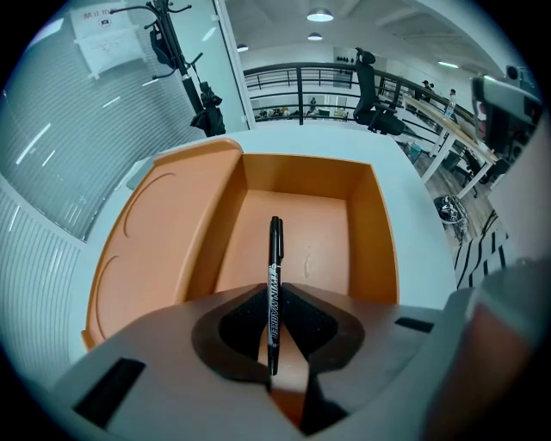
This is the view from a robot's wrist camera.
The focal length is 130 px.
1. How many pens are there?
There is one pen.
2. Find the distance between the orange rectangular box near (372, 226) and the camera. Use millimeters. Answer in JSON.
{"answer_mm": 94}
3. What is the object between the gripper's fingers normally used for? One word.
Writing
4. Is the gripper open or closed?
Closed around a pen
